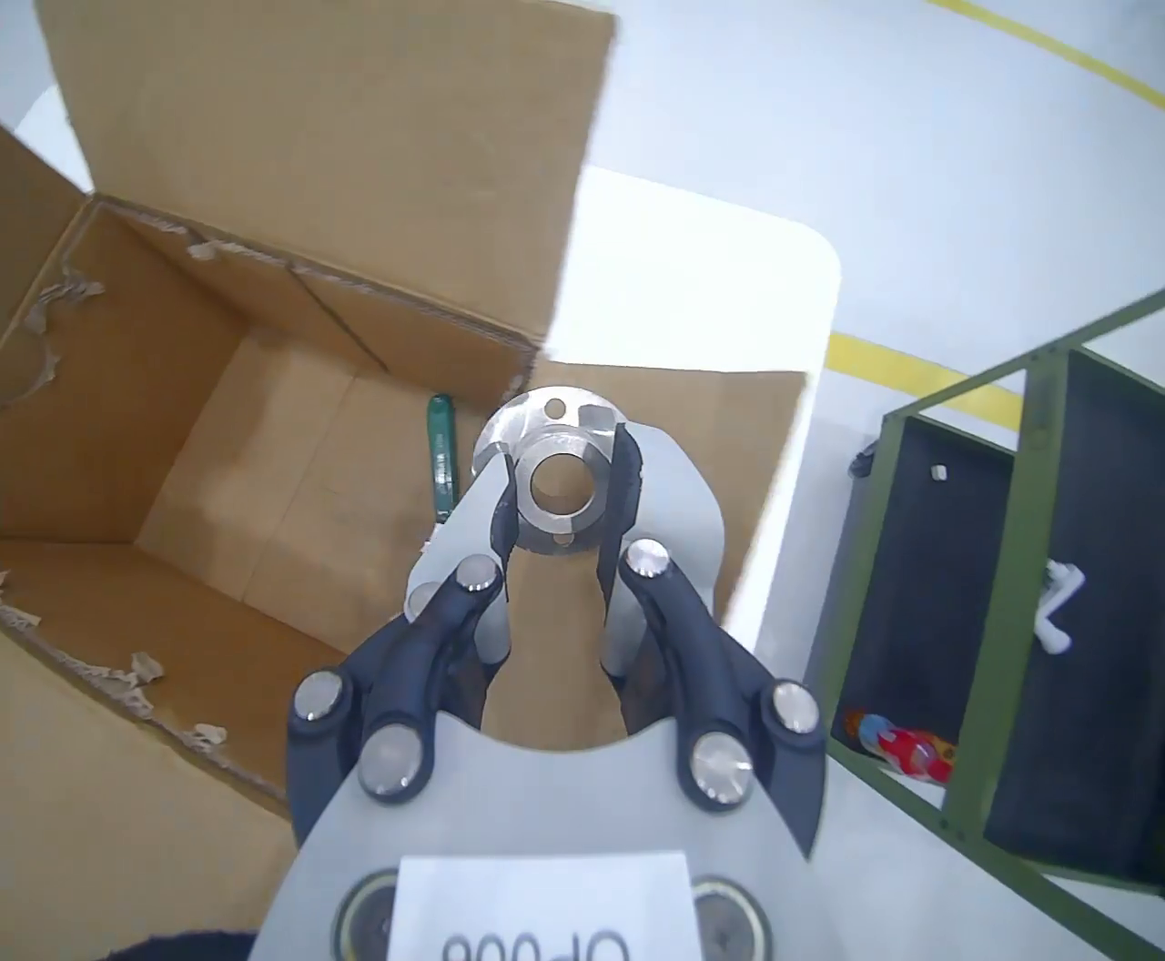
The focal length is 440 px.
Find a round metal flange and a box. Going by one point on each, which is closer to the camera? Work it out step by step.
Round metal flange: pixel (548, 421), depth ≈ 13.3 cm
Box: pixel (325, 221), depth ≈ 21.4 cm
Depths: 13.3 < 21.4
Closer: round metal flange
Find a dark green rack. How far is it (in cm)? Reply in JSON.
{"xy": [924, 635], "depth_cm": 79.8}
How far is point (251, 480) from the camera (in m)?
0.365
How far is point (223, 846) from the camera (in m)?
0.172
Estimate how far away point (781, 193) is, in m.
1.128
